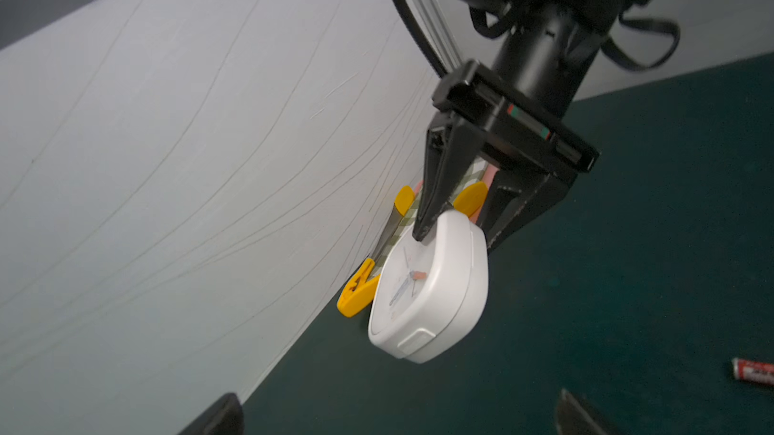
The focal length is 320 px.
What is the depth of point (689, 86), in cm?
43.8
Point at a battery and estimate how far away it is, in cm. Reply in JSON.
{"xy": [773, 377], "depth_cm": 20.0}
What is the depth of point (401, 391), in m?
0.365
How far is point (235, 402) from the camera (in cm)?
9.5
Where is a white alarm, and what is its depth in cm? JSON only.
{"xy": [431, 294], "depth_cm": 15.2}
